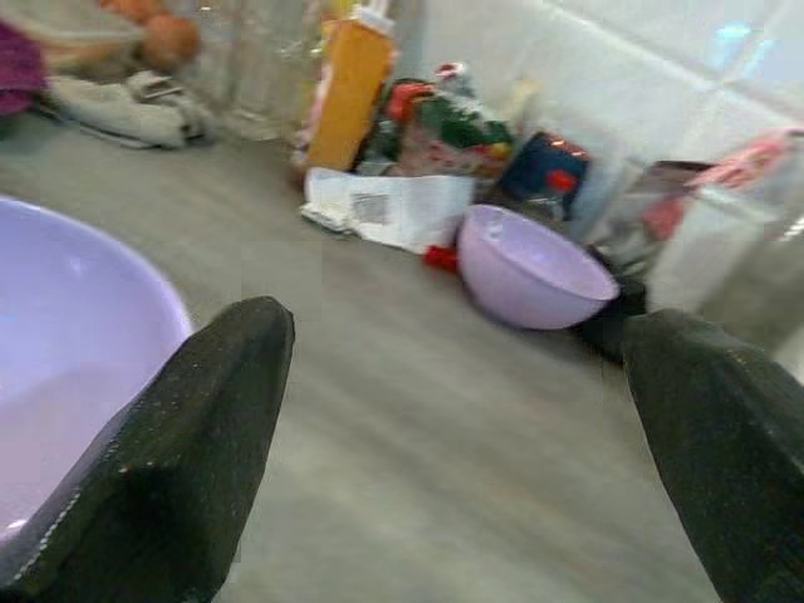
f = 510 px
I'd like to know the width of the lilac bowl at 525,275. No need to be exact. 12cm
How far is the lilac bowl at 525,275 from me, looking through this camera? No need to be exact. 38cm
